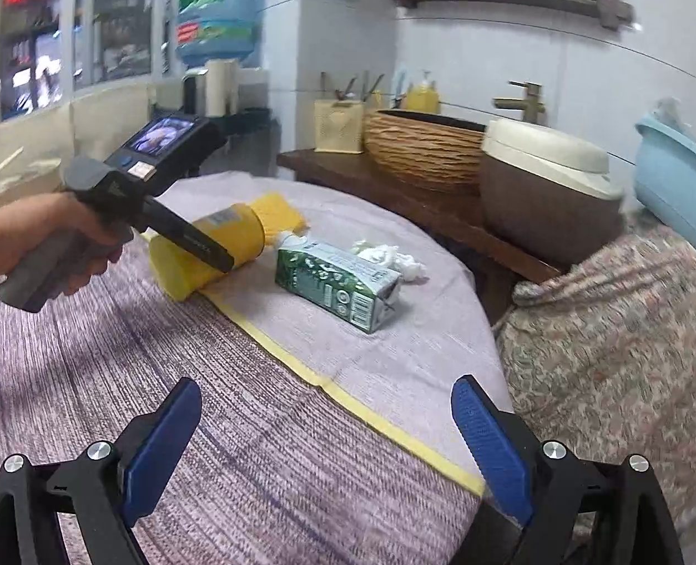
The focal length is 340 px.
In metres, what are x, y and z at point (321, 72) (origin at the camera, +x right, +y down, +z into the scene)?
(-0.072, -0.628, 0.882)

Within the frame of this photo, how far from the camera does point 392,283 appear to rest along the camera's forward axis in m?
0.298

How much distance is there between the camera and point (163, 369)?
9.63 inches

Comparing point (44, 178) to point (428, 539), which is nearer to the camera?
point (428, 539)

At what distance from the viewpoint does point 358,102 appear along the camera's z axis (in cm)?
87.4

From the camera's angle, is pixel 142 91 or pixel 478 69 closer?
pixel 478 69

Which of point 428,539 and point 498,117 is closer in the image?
point 428,539

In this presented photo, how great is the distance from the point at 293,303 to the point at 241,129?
0.772 metres

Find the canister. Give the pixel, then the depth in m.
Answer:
(243,233), 0.341 m

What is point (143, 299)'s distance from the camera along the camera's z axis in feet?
1.039

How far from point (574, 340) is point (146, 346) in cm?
55.8

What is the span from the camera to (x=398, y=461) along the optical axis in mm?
202

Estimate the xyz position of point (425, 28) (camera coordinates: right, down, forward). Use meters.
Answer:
(0.273, -0.842, 0.883)

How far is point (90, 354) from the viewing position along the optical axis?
0.242 m

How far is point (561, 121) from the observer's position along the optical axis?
71.2 centimetres

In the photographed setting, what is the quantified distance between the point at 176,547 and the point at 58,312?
0.975 ft

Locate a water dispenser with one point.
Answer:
(220, 11)

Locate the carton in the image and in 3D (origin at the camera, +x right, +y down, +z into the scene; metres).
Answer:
(337,283), at (-0.009, 0.000, 0.294)

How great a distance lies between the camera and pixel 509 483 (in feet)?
0.227

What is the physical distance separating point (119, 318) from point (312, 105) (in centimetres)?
86.3
